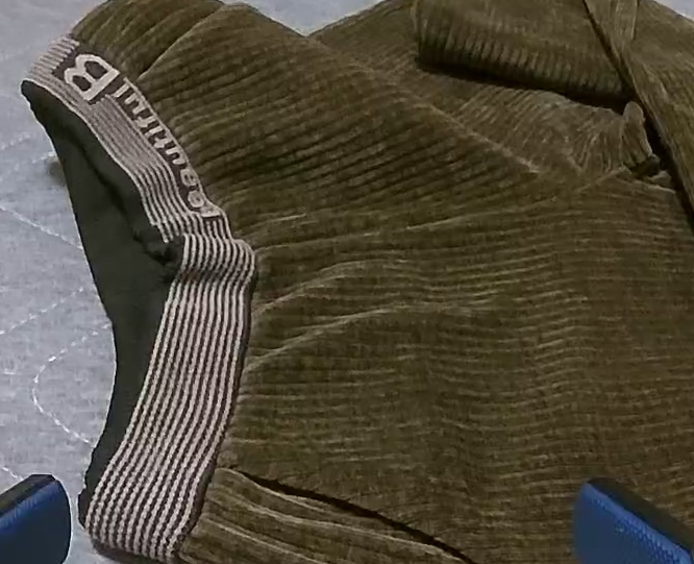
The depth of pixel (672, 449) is 30.9 cm.
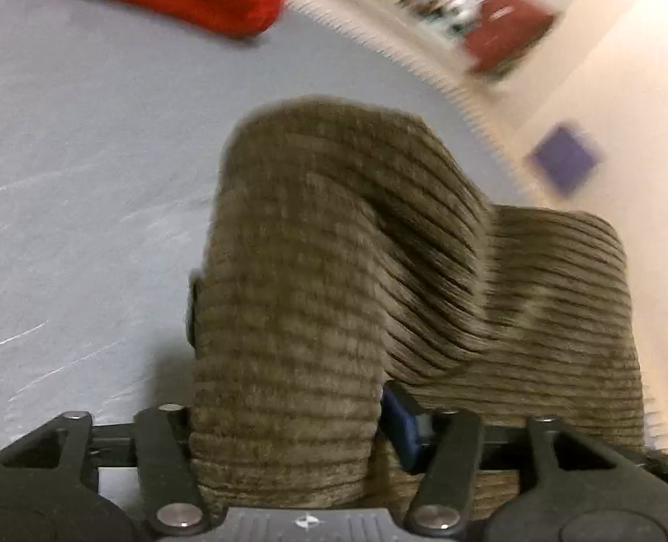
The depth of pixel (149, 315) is 23.8 cm.
